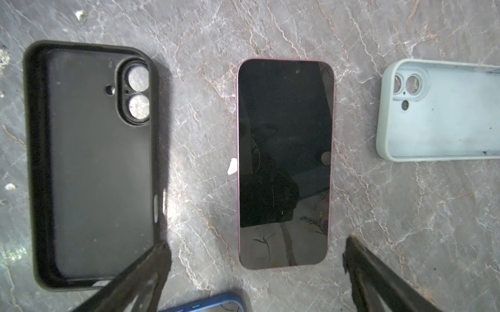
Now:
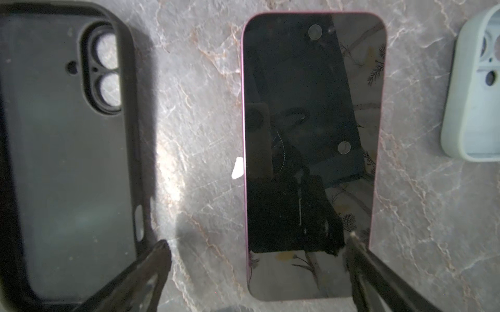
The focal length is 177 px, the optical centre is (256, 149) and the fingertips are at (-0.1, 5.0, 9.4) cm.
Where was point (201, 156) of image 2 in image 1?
[204, 157]
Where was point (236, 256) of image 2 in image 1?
[230, 235]
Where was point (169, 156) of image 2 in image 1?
[180, 157]
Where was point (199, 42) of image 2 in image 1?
[206, 74]
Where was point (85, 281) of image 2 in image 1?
[105, 260]
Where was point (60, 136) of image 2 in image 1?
[94, 141]
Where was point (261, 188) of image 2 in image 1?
[250, 181]
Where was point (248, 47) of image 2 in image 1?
[242, 79]
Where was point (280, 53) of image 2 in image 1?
[264, 85]
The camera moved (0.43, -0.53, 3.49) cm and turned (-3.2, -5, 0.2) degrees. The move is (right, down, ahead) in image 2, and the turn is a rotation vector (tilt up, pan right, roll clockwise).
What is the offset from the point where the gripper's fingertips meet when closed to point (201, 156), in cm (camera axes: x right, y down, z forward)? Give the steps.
Match in image 1: (204, 157)
Lens distortion: small
With the camera's turn undone = (204, 157) rotated by (3.2, 5, -0.2) degrees = (220, 147)
Shift in x = 220 - 201 = 19 px
Pixels from centre = 220 - 256 = -36 px
Depth = (focal length * move right - pixels from centre * move ahead) / shift = (177 * 0.43 - (-36) * 3.49) / 19 = (76.11 - (-125.64)) / 19 = 201.75 / 19 = 10.6 cm
Right of the camera = (x - centre x) * depth / focal length = (201 - 256) * 10.6 / 177 = -3.3 cm
Down from the camera = (y - centre y) * depth / focal length = (156 - 149) * 10.6 / 177 = 0.4 cm
From the fingertips = (right, down, depth) - fingertips = (-3.3, 0.4, 10.6) - (-0.1, 5.0, 9.4) = (-3.2, -4.6, 1.2) cm
Between the fingers? no
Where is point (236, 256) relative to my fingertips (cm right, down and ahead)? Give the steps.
Match in image 1: (230, 235)
Lens distortion: small
With the camera's turn undone = (230, 235) rotated by (3.2, 5, -0.2) degrees = (246, 222)
Shift in y = 222 - 256 = -34 px
Pixels from centre = 222 - 149 = 73 px
Depth = (focal length * move down - pixels from centre * move ahead) / shift = (177 * (-0.53) - 73 * 3.49) / (-34) = (-93.81 - 254.77) / (-34) = -348.58 / (-34) = 10.3 cm
Right of the camera ~ -1.2 cm
Down from the camera ~ 5.9 cm
From the fingertips = (right, down, depth) - fingertips = (-1.2, 5.9, 10.3) - (-0.1, 5.0, 9.4) = (-1.1, 0.9, 0.9) cm
Between the fingers? maybe
